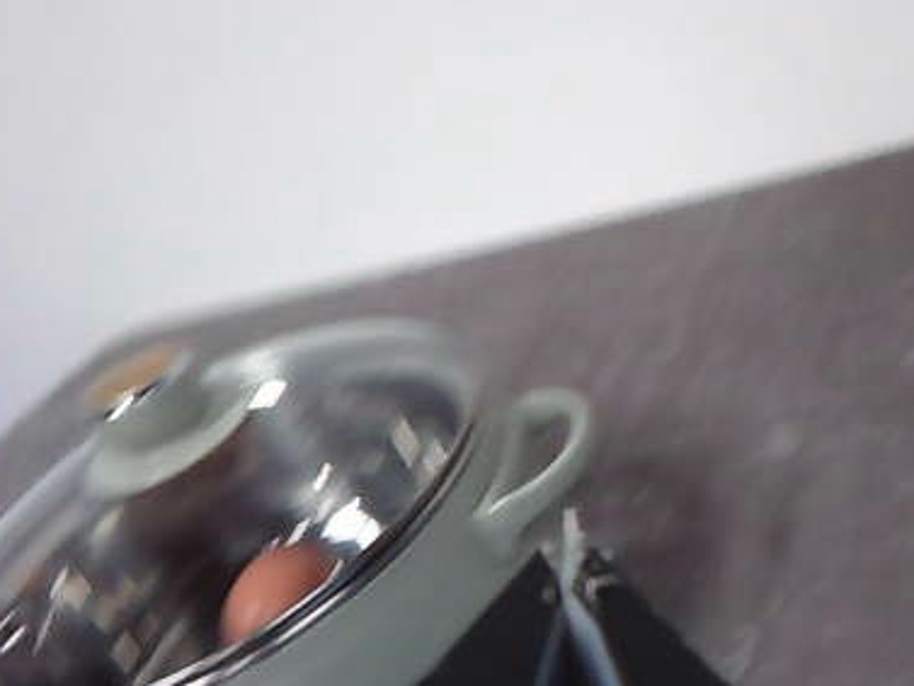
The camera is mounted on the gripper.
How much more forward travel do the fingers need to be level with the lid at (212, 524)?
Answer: ~32.6 cm
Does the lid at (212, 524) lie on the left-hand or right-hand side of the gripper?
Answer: Left
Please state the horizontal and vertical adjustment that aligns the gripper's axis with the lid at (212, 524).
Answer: 16.3 cm to the left / 17.9 cm down
